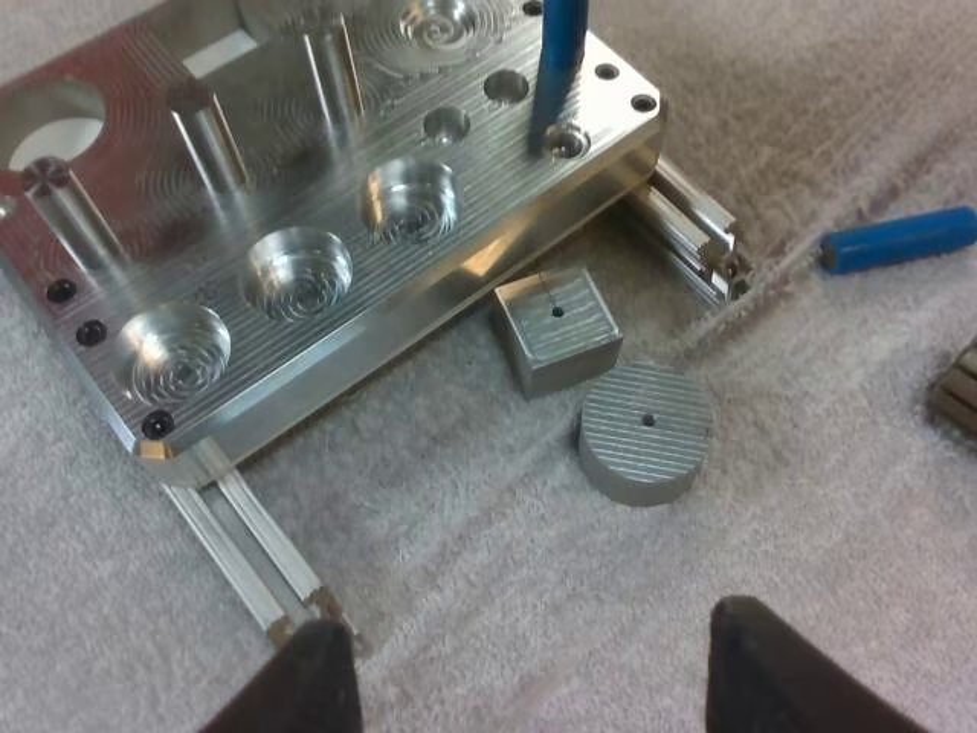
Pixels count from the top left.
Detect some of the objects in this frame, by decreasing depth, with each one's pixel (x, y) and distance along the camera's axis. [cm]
blue cylinder: [941, 232], 40.2 cm
metal cube: [556, 330], 36.3 cm
metal peg board: [225, 217], 35.2 cm
metal peg: [327, 49], 34.2 cm
metal peg: [197, 113], 32.0 cm
metal peg: [51, 187], 30.7 cm

